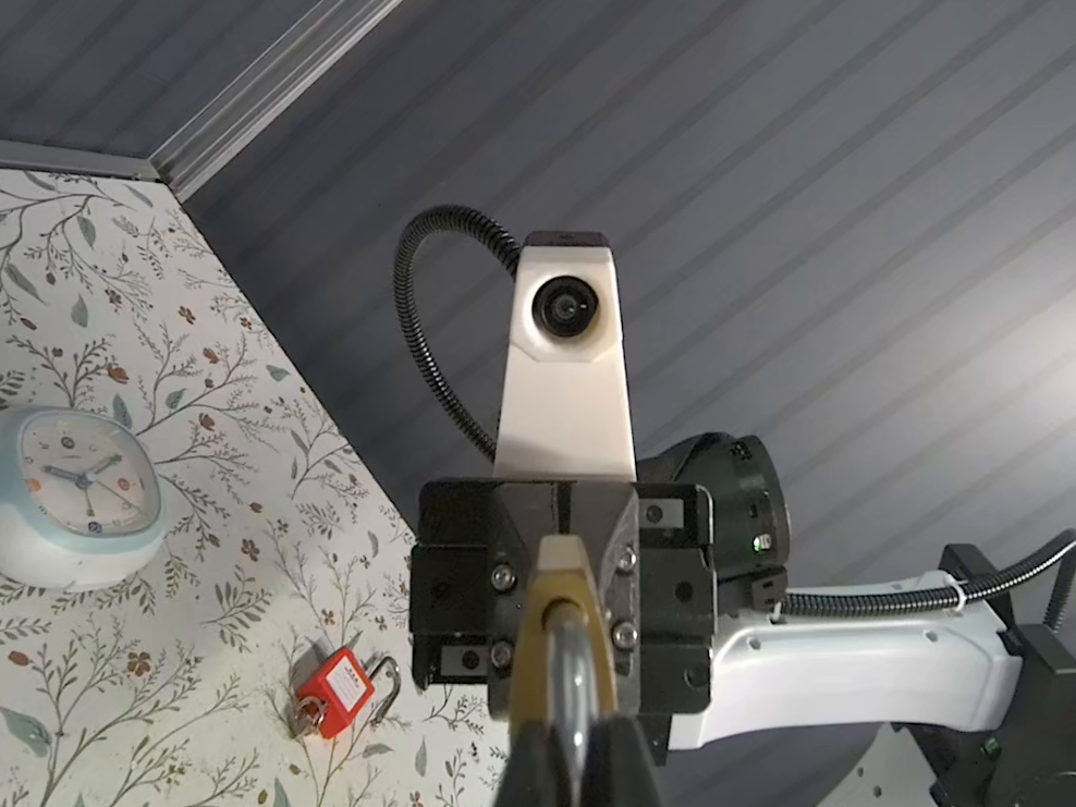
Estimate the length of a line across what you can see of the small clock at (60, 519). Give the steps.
Real size ≈ 9.7 cm
Edge pixels: (60, 408), (60, 589)
Size in the image = 589 - 408 = 181 px
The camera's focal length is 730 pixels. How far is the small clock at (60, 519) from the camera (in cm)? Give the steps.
Depth = focal length · real size / size in the image = 730 · 9.7 / 181 = 39.1 cm
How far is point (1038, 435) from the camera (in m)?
0.73
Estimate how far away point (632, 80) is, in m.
0.73
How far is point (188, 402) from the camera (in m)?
0.57
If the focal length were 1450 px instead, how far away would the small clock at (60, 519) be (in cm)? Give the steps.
Depth = focal length · real size / size in the image = 1450 · 9.7 / 181 = 77.7 cm
